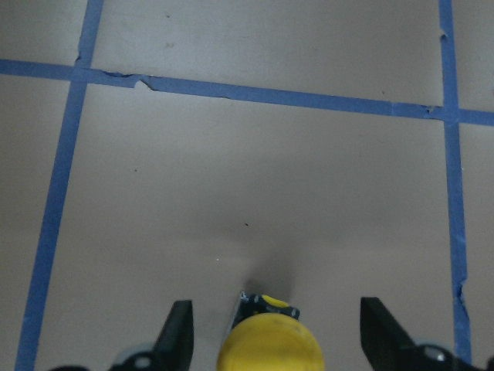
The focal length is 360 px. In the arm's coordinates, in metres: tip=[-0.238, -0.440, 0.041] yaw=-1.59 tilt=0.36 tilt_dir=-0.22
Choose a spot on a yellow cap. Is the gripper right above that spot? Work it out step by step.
Yellow cap: at (270, 342)
Going straight down, the gripper lands at: (270, 313)
Offset right in the image: about -0.002 m
Offset up in the image: about -0.011 m
Image right, in the arm's axes = (cos(yaw), sin(yaw)) = (cos(-1.59), sin(-1.59)) = (-0.019, -1.000)
Image up, in the arm's axes = (-sin(yaw), cos(yaw)) = (1.000, -0.019)
Move = offset right * image right + offset up * image up = -0.002 * (-0.019, -1.000) + (-0.011) * (1.000, -0.019) = (-0.011, 0.002) m
Goal = tip + move = (-0.238, -0.440) + (-0.011, 0.002) = (-0.249, -0.438) m
Length of the move = sqrt((-0.011)^2 + 0.002^2) = 0.011 m
Lined up (within 0.02 m)? 0.011 < 0.02, so yes
